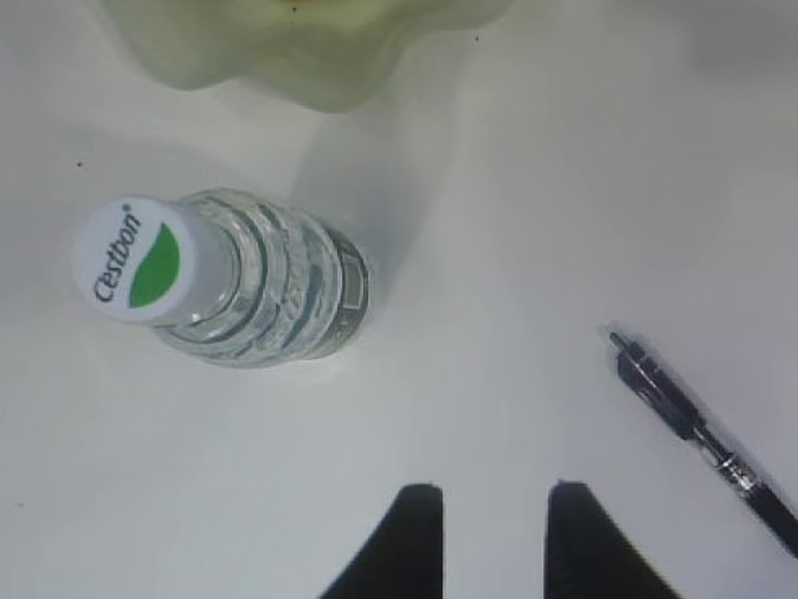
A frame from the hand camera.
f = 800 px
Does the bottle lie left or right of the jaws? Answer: left
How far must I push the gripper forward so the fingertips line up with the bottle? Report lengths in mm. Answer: 120 mm
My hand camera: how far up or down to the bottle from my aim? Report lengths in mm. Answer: 2 mm up
